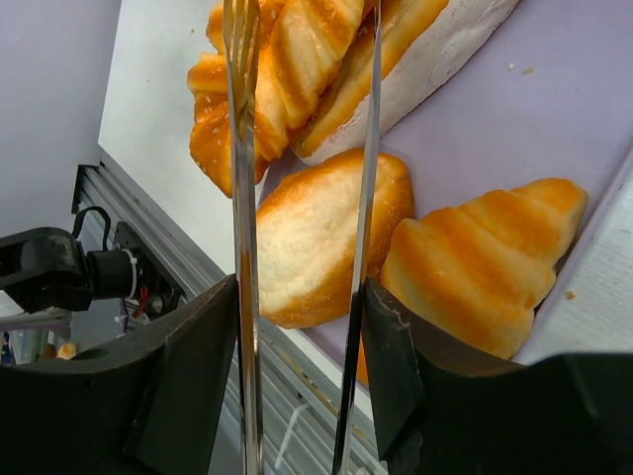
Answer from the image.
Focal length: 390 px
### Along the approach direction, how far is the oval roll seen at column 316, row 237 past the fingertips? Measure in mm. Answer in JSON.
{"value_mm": 60}

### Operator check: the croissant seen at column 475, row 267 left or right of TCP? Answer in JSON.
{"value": "right"}

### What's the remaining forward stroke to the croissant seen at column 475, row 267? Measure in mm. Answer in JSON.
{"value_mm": 18}

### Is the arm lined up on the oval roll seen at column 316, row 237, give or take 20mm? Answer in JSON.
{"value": false}

